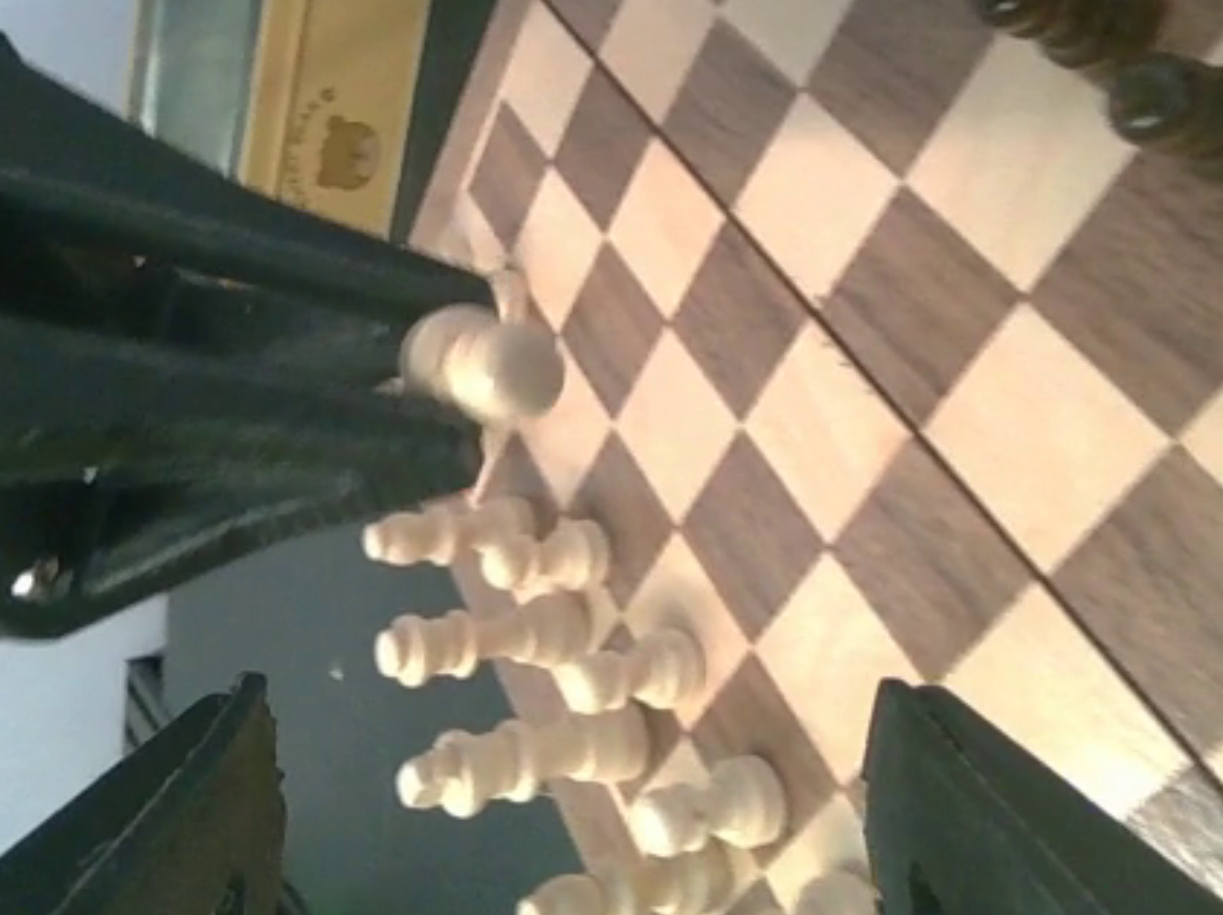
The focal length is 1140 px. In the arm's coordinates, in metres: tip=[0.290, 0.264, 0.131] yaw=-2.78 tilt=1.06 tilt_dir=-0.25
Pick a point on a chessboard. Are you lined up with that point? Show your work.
Chessboard: at (1070, 434)
Going straight down, the gripper lands at: (1188, 630)
Gap right in the image ≈ -0.016 m
Gap up in the image ≈ 0.026 m
Image right, in the arm's axes = (cos(yaw), sin(yaw)) = (cos(-2.78), sin(-2.78)) = (-0.935, -0.354)
Image up, in the arm's axes = (-sin(yaw), cos(yaw)) = (0.354, -0.935)
Move = gap right × image right + gap up × image up = -0.016 × (-0.935, -0.354) + 0.026 × (0.354, -0.935) = (0.024, -0.019) m
New position = tip + move = (0.290, 0.264) + (0.024, -0.019) = (0.314, 0.245) m
Distance to move = √(0.024² + (-0.019)²) = 0.031 m
Lined up (within 0.02 m)? 0.031 ≥ 0.02, so no
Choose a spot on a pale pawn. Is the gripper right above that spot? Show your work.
Pale pawn: at (742, 811)
Going straight down, the gripper lands at: (1188, 630)
Gap right in the image ≈ -0.079 m
Gap up in the image ≈ -0.043 m
Image right, in the arm's axes = (cos(yaw), sin(yaw)) = (cos(-2.78), sin(-2.78)) = (-0.935, -0.354)
Image up, in the arm's axes = (-sin(yaw), cos(yaw)) = (0.354, -0.935)
Move = gap right × image right + gap up × image up = -0.079 × (-0.935, -0.354) + (-0.043) × (0.354, -0.935) = (0.059, 0.068) m
New position = tip + move = (0.290, 0.264) + (0.059, 0.068) = (0.349, 0.332) m
Distance to move = √(0.059² + 0.068²) = 0.090 m
Lined up (within 0.02 m)? 0.090 ≥ 0.02, so no
